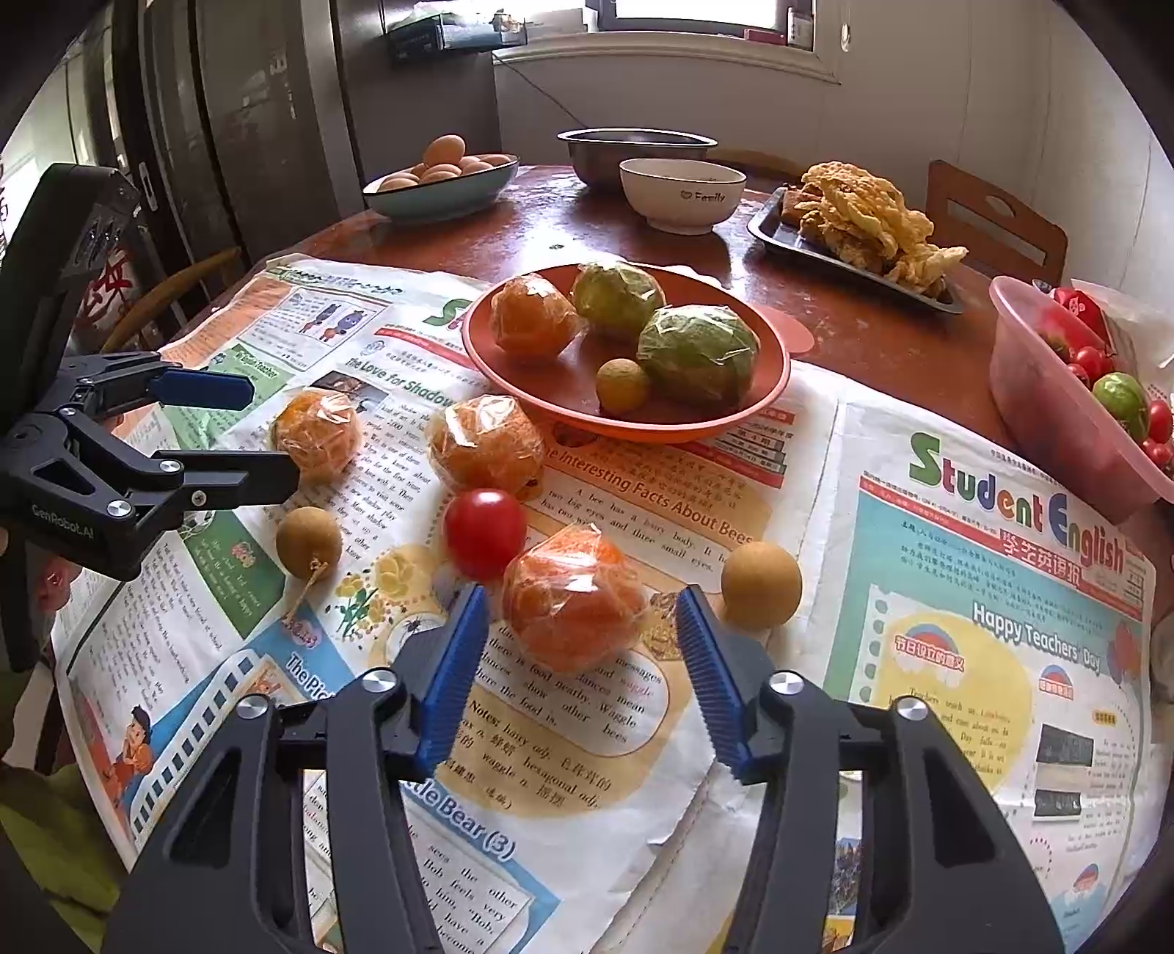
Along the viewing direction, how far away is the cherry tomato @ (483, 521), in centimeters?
Somewhere near 13.5 cm.
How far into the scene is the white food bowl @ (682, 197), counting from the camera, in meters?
I'd estimate 0.301 m.
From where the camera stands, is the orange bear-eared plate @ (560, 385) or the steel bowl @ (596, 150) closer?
the orange bear-eared plate
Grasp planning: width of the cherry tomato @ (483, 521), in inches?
About 1.0 in, judging by the image.
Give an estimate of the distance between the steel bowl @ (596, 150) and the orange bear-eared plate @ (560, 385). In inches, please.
~14.0 in
